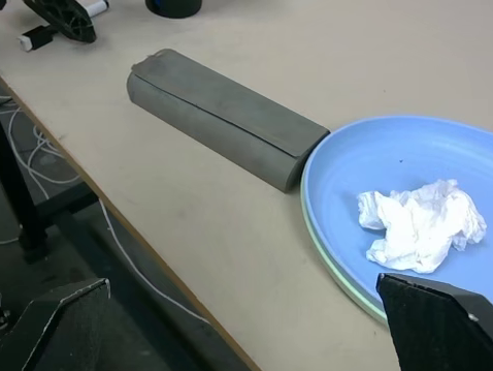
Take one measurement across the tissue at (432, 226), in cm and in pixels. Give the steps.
Physical size ≈ 5.8 cm
Edge pixels: (384, 234), (483, 218)
Size in the image = √((483 - 384)² + (234 - 218)²) = 100 px
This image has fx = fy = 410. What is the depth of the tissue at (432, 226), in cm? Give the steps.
Distance = focal length · physical size / size in the image = 410 · 5.8 / 100 = 23.8 cm
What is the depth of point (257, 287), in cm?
23.4
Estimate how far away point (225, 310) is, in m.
0.224
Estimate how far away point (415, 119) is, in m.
0.285
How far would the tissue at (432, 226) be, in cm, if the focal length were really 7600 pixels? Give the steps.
Distance = focal length · physical size / size in the image = 7600 · 5.8 / 100 = 440.8 cm
